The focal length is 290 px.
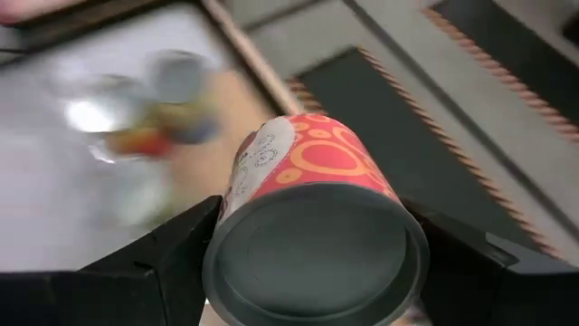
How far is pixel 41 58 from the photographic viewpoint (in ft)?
1.607

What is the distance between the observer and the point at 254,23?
4.883 feet

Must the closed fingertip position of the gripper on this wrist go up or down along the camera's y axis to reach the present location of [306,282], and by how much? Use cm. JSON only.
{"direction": "down", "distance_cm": 2.0}

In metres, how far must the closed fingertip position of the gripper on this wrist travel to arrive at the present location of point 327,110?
1.236

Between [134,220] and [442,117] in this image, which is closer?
[134,220]

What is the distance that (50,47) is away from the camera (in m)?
0.499

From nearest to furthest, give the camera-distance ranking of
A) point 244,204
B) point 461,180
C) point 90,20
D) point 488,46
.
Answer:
point 244,204
point 90,20
point 461,180
point 488,46

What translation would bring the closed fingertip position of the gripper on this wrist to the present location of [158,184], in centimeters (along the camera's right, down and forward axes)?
(-19.0, 1.2, 30.4)

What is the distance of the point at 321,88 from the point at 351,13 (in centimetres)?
51.0

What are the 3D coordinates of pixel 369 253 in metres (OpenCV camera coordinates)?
(0.025, 0.028, 0.091)

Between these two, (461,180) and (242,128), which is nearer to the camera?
(242,128)

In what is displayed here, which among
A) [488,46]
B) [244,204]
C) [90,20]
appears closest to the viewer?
[244,204]

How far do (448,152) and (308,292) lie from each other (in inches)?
52.60

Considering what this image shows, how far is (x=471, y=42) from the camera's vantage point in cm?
147.4

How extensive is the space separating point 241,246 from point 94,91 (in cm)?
50.0

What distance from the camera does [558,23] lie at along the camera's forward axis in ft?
4.800

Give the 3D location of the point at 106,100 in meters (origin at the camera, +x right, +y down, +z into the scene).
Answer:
(-0.285, -0.098, 0.463)

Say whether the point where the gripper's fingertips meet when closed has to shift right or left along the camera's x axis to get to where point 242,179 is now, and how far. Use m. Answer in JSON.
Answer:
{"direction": "left", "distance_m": 0.024}

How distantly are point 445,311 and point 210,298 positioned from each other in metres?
0.064

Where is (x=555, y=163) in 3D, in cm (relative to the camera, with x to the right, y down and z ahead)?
(112.3, 0.5, 122.6)

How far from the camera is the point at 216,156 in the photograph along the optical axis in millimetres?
406

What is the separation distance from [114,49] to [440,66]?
4.597ft

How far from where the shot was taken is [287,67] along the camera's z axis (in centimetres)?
139.1

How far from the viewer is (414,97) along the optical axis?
1.343m

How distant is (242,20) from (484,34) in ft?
4.061

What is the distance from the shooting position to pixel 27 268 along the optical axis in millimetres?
363

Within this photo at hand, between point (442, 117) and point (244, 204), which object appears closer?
point (244, 204)
